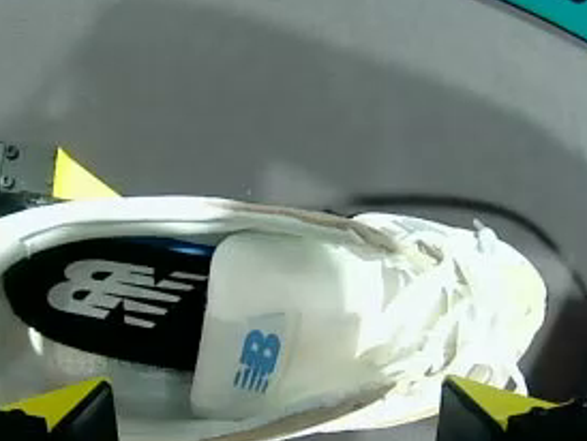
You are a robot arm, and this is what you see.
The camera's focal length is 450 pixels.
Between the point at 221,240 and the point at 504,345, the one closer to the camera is the point at 221,240.
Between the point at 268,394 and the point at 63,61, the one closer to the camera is the point at 268,394.
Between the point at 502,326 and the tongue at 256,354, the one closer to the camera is the tongue at 256,354.
